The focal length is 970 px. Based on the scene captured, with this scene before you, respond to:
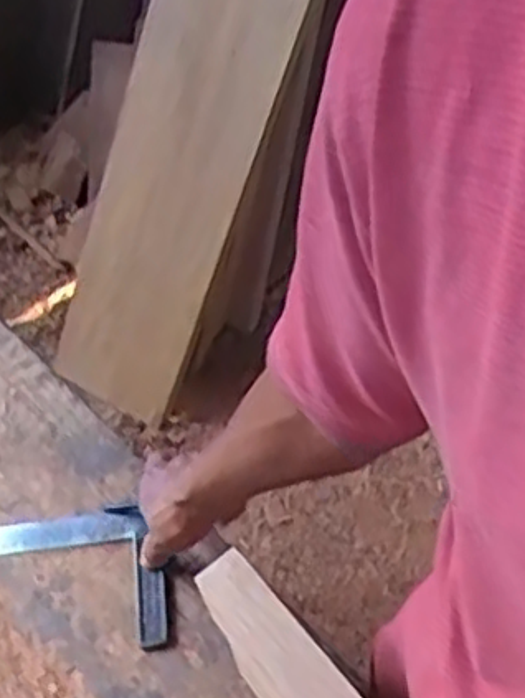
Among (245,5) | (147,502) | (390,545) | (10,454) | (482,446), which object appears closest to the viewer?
(482,446)

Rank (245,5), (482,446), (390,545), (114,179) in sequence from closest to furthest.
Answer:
(482,446) → (245,5) → (114,179) → (390,545)

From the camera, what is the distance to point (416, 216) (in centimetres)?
30.6

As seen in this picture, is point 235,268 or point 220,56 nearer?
point 220,56

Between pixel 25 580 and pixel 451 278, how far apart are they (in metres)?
0.629

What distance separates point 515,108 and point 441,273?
0.206 feet

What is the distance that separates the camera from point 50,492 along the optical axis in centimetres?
87.6

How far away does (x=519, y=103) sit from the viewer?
0.866ft

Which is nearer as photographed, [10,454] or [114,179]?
[10,454]

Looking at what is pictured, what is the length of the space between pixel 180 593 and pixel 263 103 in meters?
0.598

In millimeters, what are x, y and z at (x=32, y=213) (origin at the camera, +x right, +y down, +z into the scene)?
(-367, -213, 1607)

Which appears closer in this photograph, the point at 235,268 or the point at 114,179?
the point at 114,179

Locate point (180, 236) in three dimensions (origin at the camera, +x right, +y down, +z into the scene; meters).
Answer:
(-0.103, -0.141, 1.265)

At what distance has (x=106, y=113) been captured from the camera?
5.087ft

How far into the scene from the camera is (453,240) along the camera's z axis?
0.982ft

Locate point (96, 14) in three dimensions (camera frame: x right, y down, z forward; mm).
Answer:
(-243, -490, 1509)

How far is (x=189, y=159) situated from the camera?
3.979ft

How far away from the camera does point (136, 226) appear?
128.4 cm

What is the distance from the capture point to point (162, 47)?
1174 millimetres

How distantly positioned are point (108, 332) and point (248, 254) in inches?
9.78

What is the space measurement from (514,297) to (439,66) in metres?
0.068

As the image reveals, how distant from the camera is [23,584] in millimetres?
828

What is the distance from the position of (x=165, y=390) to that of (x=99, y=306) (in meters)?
0.154
